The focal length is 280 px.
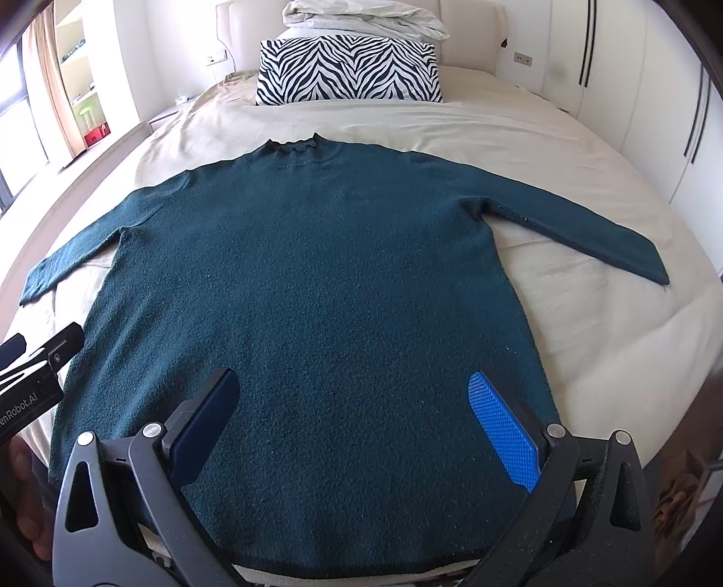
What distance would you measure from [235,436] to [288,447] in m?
0.037

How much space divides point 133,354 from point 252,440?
0.428 feet

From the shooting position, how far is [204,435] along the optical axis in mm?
76

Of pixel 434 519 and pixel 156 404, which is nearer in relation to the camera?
pixel 434 519

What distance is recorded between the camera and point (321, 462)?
0.146 m

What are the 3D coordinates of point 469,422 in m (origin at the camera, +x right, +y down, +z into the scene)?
(0.076, 0.088, 0.158)

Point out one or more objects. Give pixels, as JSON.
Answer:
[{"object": "zebra-striped pillow", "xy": [348, 70]}, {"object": "dark green long-sleeved sweater", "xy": [307, 270]}, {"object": "folded white duvet", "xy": [366, 17]}]

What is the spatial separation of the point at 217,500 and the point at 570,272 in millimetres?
382

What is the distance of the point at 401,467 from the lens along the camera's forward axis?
0.143m

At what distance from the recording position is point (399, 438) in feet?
0.509

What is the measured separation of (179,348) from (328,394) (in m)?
0.124

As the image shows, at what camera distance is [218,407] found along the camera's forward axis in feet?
0.295

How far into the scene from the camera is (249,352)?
190mm

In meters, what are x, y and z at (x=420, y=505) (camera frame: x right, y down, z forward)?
(0.039, 0.129, 0.126)

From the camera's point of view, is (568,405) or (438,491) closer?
(438,491)

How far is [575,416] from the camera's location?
15.3cm

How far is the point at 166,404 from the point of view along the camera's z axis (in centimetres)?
15.7
